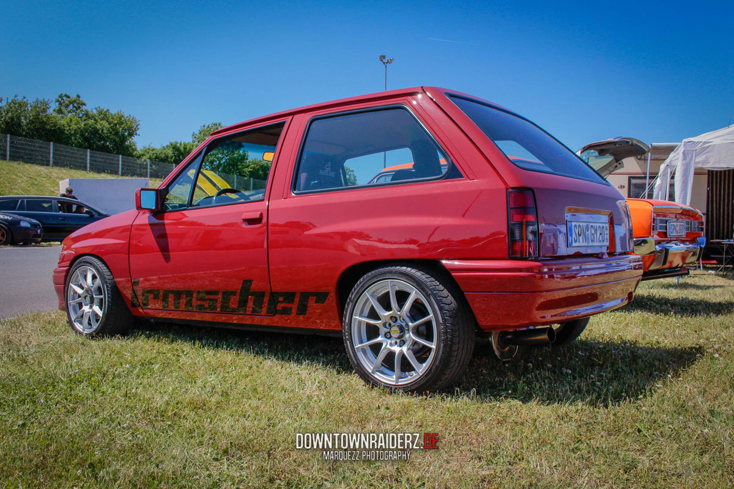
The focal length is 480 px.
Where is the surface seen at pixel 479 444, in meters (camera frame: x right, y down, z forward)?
(0.47, 0.83, 2.01)

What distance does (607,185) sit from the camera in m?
3.07

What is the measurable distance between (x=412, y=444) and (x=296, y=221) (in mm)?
1426

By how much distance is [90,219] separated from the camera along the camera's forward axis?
14.8m

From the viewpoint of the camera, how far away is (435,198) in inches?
95.5

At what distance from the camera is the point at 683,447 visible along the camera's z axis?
1979 mm

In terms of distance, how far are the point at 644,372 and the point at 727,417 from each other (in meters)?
0.64

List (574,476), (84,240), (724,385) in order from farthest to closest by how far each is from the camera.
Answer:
(84,240) > (724,385) > (574,476)

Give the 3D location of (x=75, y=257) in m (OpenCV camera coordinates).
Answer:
(-2.53, 0.11, 4.18)

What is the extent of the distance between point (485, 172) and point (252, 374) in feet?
5.83

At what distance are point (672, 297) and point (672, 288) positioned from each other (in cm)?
117

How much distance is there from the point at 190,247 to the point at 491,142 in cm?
216

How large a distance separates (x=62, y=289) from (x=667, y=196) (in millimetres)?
9867

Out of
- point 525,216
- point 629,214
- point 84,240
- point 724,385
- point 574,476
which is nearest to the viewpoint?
point 574,476

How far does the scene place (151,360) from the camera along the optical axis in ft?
10.3

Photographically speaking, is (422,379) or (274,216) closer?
(422,379)

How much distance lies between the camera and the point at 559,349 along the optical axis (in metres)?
3.43

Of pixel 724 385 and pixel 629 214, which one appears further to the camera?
pixel 629 214

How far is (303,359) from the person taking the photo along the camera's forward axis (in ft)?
10.5

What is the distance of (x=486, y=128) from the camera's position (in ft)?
8.62

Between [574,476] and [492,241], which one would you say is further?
[492,241]

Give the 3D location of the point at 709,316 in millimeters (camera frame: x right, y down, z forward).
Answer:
(3319, 696, 4664)

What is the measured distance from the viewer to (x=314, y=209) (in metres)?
2.82
